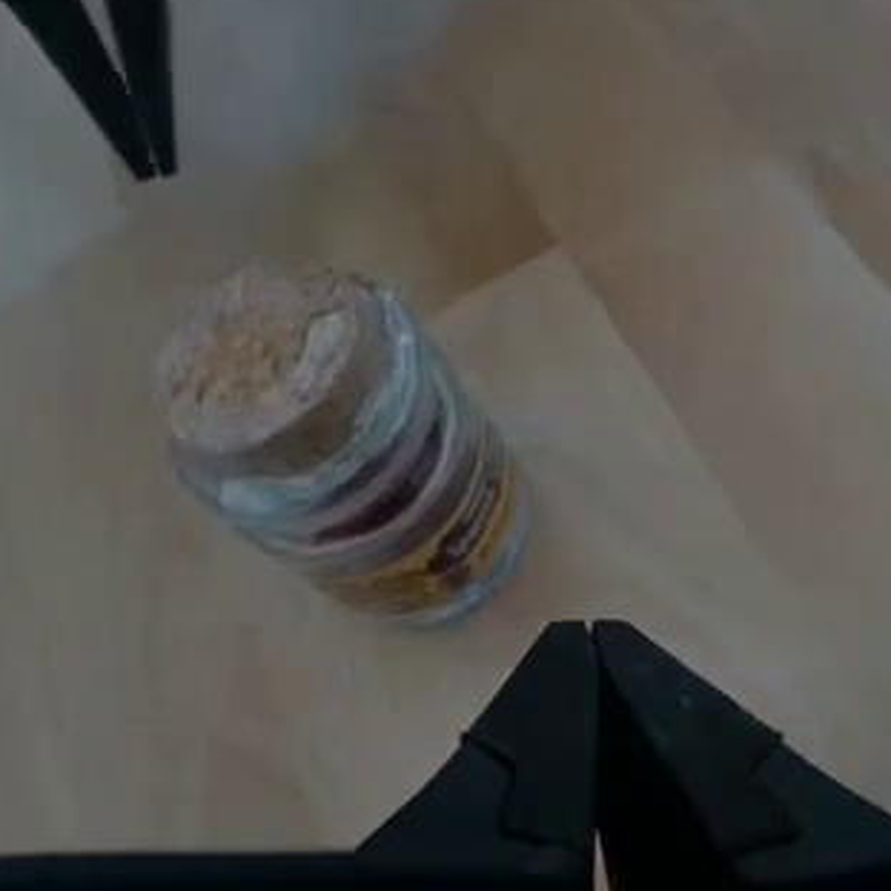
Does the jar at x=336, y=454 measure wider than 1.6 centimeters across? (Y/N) Y
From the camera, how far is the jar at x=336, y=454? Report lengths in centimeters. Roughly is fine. around 12 centimeters
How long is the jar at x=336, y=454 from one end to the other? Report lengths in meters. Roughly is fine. around 0.07 meters
